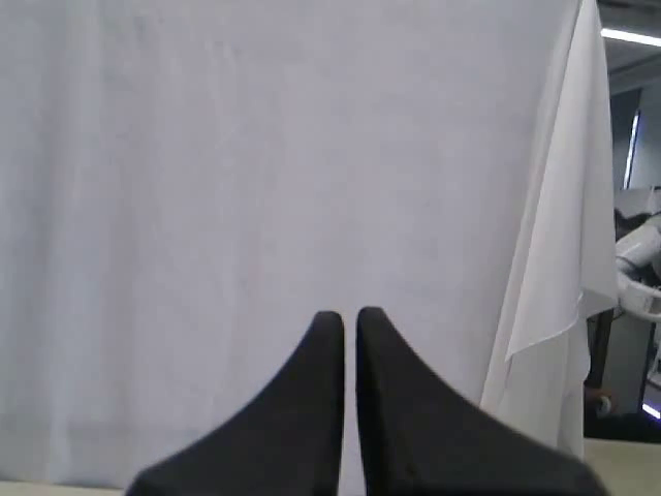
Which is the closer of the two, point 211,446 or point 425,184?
point 211,446

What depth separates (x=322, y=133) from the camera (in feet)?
2.961

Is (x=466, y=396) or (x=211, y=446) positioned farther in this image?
(x=466, y=396)

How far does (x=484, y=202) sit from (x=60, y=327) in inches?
30.78

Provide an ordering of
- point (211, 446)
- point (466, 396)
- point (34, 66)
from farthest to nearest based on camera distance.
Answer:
point (466, 396), point (34, 66), point (211, 446)

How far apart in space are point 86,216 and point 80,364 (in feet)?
0.846

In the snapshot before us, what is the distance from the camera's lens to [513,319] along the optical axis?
928mm

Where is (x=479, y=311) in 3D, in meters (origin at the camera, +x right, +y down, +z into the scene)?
(0.278, 0.155, 0.944)

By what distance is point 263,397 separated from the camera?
0.078 m

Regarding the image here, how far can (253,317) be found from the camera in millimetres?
909

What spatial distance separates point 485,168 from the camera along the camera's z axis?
93.2cm

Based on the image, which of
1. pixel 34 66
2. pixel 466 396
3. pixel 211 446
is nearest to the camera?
pixel 211 446

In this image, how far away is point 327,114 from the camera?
901 mm

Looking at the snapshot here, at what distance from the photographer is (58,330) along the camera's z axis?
2.910 feet

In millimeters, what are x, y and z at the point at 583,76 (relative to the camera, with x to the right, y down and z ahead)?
(429, -255, 870)

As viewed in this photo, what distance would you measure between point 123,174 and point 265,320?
1.163 ft

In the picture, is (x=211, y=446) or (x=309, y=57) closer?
(x=211, y=446)

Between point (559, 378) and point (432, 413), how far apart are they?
0.977 meters

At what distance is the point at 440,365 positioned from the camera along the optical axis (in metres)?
0.943

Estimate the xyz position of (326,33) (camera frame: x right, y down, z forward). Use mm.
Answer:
(-5, -339, 893)

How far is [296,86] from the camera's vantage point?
0.894 m

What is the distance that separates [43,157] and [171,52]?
280 mm

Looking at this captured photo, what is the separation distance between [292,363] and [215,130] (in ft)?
2.763
